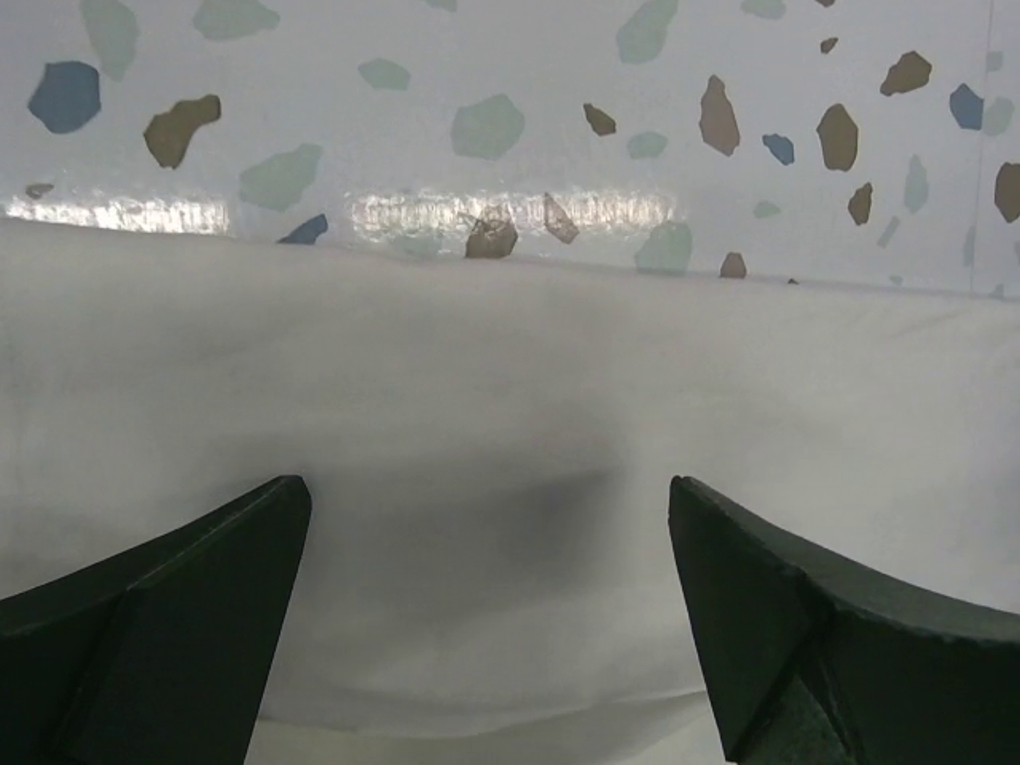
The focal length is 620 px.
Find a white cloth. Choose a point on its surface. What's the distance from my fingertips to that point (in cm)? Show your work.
Where the fingertips would meet: pixel (485, 490), depth ≈ 14.8 cm
White cloth: pixel (486, 423), depth ≈ 16.4 cm
Forward = object depth - fingertip depth = 16.4 - 14.8 = 1.6 cm
Right of the fingertips ≈ -0.1 cm
Down from the fingertips ≈ -1.5 cm
Distance = √(forward² + right² + down²) = √(1.6² + (-0.1)² + (-1.5)²) = 2.2 cm
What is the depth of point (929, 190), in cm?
19.2
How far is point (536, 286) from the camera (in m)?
0.16
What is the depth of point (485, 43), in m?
0.15
